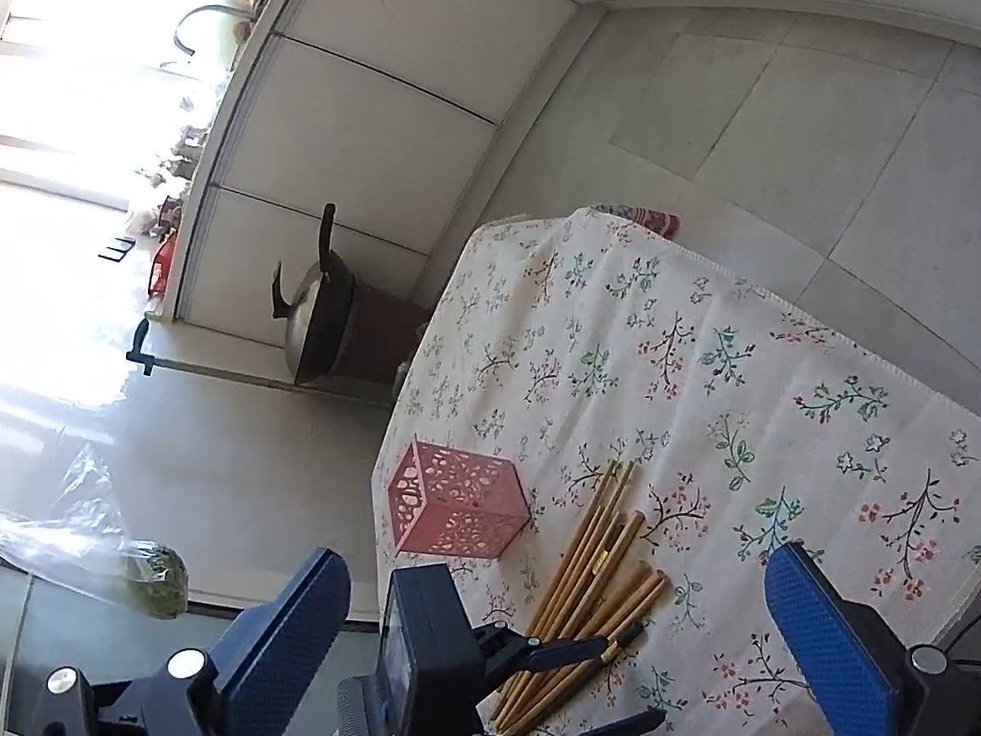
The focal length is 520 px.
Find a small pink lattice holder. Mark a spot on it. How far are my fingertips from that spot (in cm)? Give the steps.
Where the fingertips would meet: pixel (564, 553), depth: about 12.9 cm
Small pink lattice holder: pixel (452, 500), depth: about 40.1 cm
Ahead = object depth - fingertip depth = 40.1 - 12.9 = 27.2 cm
Right of the fingertips: about -8.6 cm
Down from the fingertips: about 3.5 cm
Distance = sqrt(ahead^2 + right^2 + down^2) = sqrt(27.2^2 + (-8.6)^2 + 3.5^2) = 28.7 cm
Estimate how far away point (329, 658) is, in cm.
63.8
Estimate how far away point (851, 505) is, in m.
0.226
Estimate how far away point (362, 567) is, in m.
0.930
